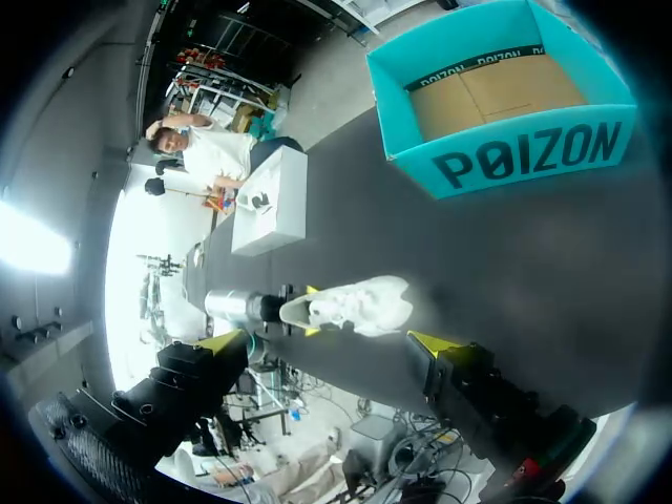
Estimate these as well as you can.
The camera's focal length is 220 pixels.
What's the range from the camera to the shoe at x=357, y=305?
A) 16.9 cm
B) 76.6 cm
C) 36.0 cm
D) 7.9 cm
C
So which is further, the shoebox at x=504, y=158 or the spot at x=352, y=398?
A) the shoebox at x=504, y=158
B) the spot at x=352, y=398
B
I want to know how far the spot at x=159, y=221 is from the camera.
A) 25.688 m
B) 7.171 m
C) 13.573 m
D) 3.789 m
D
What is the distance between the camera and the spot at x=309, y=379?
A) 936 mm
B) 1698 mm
B
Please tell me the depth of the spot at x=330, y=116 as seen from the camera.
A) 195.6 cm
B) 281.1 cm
A
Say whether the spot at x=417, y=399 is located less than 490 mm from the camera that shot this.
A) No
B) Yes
B
